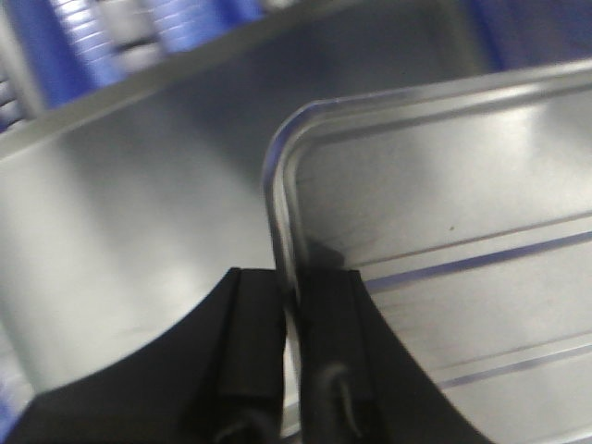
depth check: the point at x=60, y=193 vs the point at x=532, y=324, which is farther Answer: Between the point at x=532, y=324 and the point at x=60, y=193, the one that lies farther from the camera is the point at x=60, y=193.
Depth of the point at x=241, y=294 from the viewer? Answer: In this image, the depth of the point at x=241, y=294 is roughly 102 mm.
Identify the one closer to the camera: the point at x=214, y=153 or the point at x=351, y=155. Answer: Of the point at x=214, y=153 and the point at x=351, y=155, the lower depth value goes to the point at x=351, y=155.
Find the depth of the point at x=460, y=216. Answer: The distance from the camera to the point at x=460, y=216 is 124 mm.
How far away from the viewer does the point at x=309, y=135 sit? Answer: The camera sees the point at x=309, y=135 at a depth of 111 mm.
